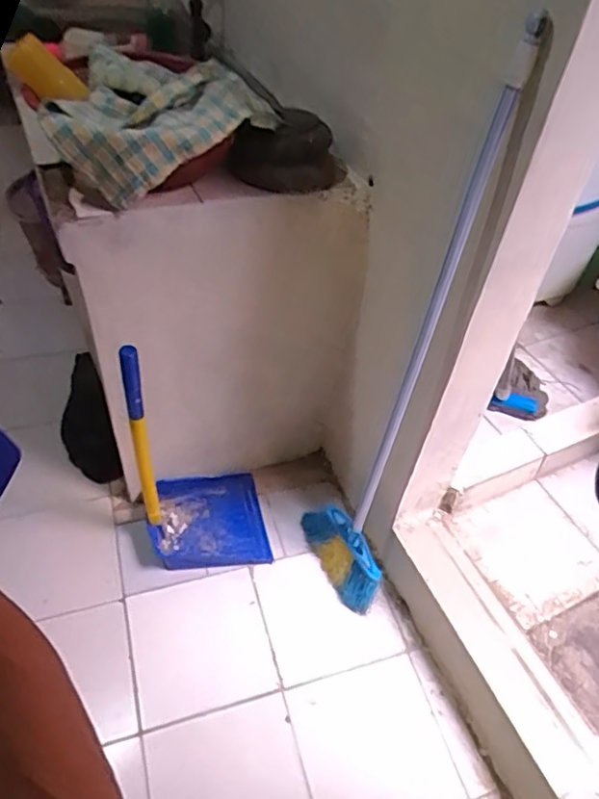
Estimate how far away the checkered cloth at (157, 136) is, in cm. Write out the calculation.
Edge pixels: (62, 161), (230, 69)
True size ≈ 33.9 cm
Size in the image = sqrt((230 - 62)^2 + (161 - 69)^2) = 192 px
Focal length ≈ 600 px
Distance = focal length * true size / size in the image = 600 * 33.9 / 192 = 105.9 cm
